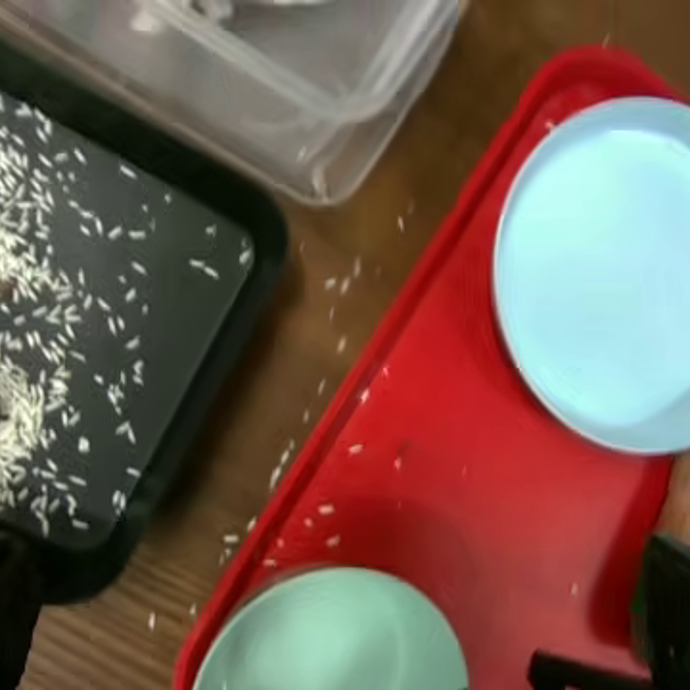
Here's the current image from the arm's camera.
1. Want the black tray seen at (196, 411) farther from the image centre? Push it from which side, right or left? Answer in JSON.
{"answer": "right"}
2. Would telling the robot to swing its gripper leftward in the camera frame send it away from it or toward it, with respect to the brown stick seen at (681, 503)? Answer in JSON.
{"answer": "away from it"}
3. Which border of the frame, right or left, lies nearest the brown stick seen at (681, 503)? Answer in JSON.
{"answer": "right"}
4. If you stood opposite the camera facing the lens, which side is the black tray seen at (196, 411) on, right or left? Answer in JSON.
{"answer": "right"}
